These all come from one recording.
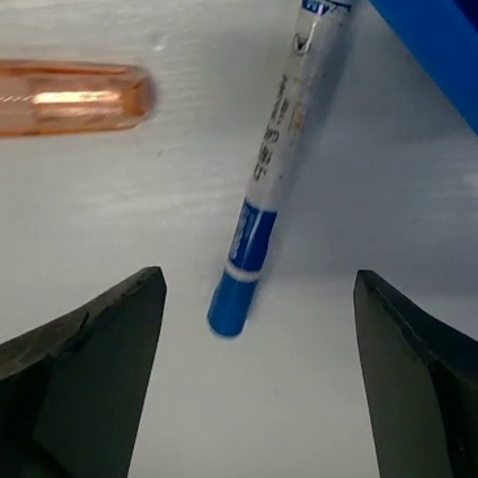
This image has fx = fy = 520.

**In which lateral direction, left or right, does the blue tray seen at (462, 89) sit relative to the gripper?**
Right

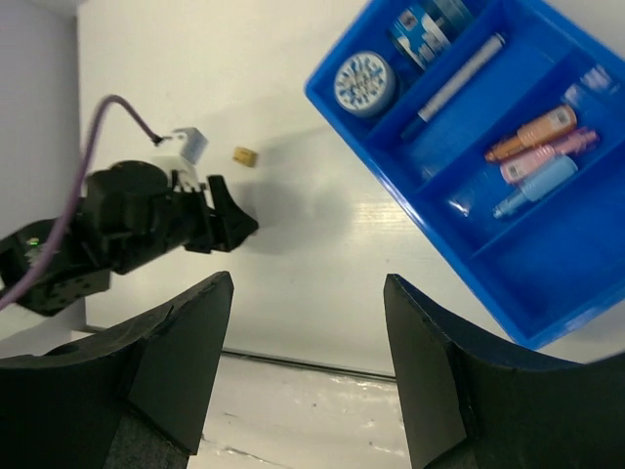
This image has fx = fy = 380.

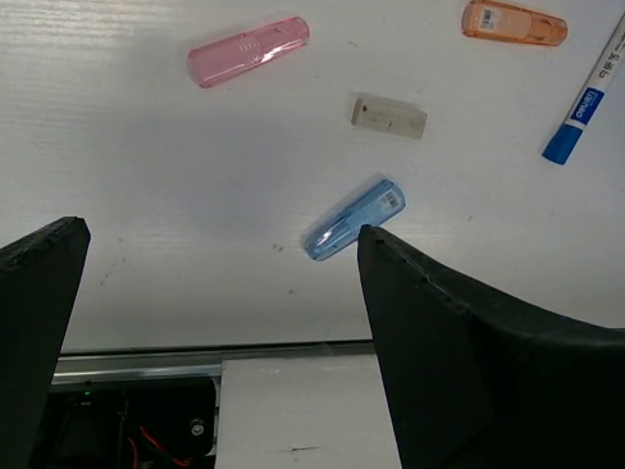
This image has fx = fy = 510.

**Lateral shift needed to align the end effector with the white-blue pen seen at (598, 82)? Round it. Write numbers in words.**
Right twenty-nine centimetres

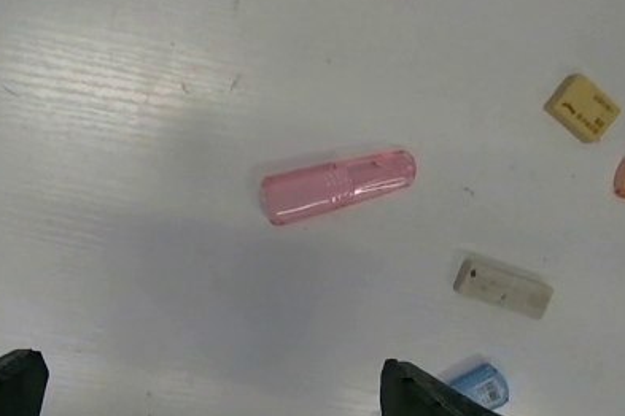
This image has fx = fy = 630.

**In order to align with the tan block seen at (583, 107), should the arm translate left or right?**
Right

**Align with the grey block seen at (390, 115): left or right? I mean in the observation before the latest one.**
Right

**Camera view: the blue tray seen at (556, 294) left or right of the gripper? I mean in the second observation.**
Right

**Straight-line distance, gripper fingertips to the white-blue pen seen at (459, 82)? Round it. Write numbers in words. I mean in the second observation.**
Thirty-four centimetres

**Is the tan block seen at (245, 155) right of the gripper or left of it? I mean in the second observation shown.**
Left

